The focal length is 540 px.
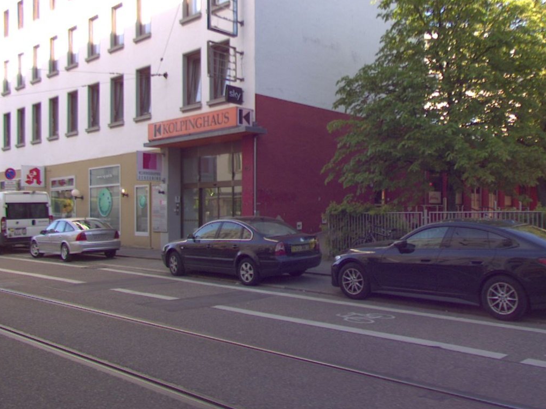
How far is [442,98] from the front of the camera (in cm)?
1446

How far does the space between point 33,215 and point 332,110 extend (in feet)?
44.1

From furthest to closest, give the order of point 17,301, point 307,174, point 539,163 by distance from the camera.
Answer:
point 307,174 → point 539,163 → point 17,301

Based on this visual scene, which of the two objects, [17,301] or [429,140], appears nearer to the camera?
[17,301]

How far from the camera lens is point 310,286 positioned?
1155 cm

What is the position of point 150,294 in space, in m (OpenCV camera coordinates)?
(-2.41, 1.74, 10.92)

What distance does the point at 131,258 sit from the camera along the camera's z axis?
749 inches

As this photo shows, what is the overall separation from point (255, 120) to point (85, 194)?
11.8 metres

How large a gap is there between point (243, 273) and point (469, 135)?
8.61m

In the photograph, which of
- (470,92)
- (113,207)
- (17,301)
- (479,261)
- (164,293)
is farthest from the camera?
(113,207)

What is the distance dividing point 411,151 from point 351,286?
562 centimetres

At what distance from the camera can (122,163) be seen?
23464 millimetres

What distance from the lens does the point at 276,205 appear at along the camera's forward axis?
18.2m

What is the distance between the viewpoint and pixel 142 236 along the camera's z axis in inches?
876

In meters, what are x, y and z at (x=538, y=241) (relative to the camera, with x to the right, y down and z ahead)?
(3.86, 0.51, 7.51)

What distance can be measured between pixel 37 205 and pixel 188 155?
7098 mm

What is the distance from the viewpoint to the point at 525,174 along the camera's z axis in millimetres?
15819

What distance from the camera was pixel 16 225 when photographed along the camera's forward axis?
2246 cm

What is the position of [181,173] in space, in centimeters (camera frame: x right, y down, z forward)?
(-353, -117, 2130)

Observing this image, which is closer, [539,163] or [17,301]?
[17,301]

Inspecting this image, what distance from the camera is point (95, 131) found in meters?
25.1

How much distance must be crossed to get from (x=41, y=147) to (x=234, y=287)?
21396 mm

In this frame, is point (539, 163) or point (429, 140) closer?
point (429, 140)
